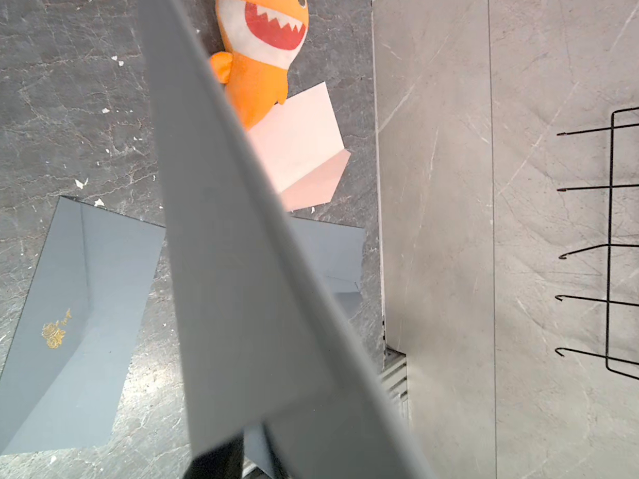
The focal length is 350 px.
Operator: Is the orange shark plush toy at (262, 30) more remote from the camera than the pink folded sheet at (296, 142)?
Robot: No.
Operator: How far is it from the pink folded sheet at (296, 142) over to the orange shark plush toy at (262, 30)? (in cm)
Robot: roughly 17.3 cm
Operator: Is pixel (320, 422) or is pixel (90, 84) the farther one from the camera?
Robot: It would be pixel (90, 84).
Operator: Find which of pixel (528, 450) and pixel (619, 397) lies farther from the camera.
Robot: Pixel (528, 450), it's more distant.
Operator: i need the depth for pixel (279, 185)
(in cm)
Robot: Estimated at 50.3 cm.
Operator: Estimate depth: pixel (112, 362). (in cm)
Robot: Maybe 34.9 cm.
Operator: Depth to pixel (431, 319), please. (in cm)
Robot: Close to 75.4 cm.
